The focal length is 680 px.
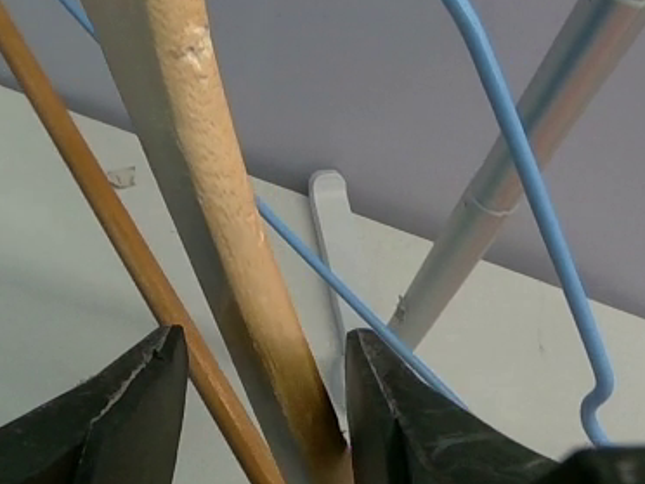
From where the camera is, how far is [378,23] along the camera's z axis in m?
0.47

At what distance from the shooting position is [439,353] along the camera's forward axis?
0.55 m

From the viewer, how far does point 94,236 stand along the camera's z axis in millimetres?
541

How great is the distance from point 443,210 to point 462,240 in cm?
27.7

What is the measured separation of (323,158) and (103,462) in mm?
510

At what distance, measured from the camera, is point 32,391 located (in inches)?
18.26

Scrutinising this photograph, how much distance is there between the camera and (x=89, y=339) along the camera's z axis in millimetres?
493

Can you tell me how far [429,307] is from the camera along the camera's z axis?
382 millimetres

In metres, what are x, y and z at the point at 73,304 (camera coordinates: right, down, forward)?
(-0.189, 0.047, 0.505)

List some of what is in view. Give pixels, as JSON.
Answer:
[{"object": "wooden hanger", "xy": [181, 68]}]

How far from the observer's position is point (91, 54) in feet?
1.85

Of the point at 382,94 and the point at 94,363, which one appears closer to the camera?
the point at 94,363

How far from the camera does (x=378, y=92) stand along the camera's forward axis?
20.46 inches

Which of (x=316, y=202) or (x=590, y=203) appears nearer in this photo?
(x=590, y=203)

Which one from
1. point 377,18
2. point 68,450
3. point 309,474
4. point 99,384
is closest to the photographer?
point 68,450

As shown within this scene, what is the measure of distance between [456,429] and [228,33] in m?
0.47

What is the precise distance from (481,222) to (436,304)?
8.2cm

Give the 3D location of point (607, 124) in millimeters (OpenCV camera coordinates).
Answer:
(196, -81, 480)
